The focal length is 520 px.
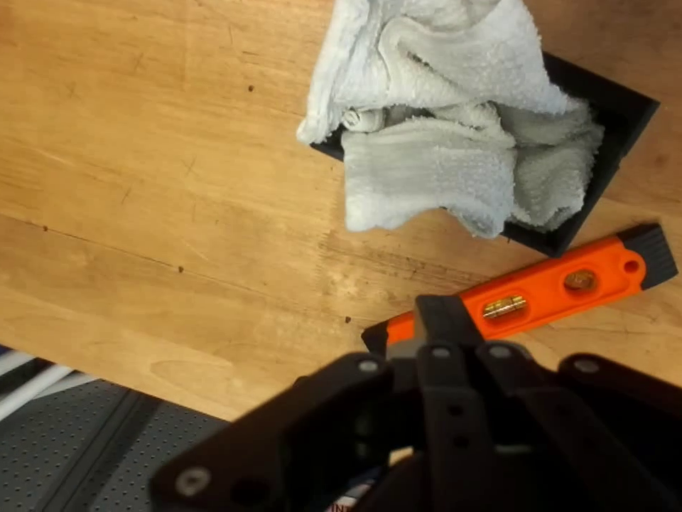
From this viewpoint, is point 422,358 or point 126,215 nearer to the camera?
point 422,358

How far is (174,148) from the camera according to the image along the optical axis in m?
0.42

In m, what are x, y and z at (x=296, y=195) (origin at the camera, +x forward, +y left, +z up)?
(0.408, 0.035, 0.048)

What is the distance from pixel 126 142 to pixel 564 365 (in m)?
0.40

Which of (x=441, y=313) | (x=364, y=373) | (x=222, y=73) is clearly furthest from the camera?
(x=222, y=73)

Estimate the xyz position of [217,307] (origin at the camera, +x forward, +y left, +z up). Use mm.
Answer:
(466, 110, -46)

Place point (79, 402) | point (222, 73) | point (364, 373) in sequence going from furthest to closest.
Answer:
point (79, 402) > point (222, 73) > point (364, 373)

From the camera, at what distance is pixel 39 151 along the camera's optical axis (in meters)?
0.45

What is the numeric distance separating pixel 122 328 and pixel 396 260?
0.28m

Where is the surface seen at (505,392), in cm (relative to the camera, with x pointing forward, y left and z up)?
(10.9, -3.4, -2.9)

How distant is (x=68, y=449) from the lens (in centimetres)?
103.8

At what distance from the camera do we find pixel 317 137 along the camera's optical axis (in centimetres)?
22.8

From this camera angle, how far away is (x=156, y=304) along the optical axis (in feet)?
1.58

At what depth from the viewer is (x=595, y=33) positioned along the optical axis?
1.053 feet

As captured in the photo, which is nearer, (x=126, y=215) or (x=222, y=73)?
(x=222, y=73)

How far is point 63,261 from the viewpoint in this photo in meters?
0.49

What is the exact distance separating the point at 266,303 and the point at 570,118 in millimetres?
294

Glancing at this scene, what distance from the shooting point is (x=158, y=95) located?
0.41 m

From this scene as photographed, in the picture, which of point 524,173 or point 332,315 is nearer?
point 524,173

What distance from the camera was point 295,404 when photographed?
0.346 feet

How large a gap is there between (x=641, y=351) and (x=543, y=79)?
27.5cm

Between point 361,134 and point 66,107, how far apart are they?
30.3cm

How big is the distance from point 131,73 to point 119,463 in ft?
3.04
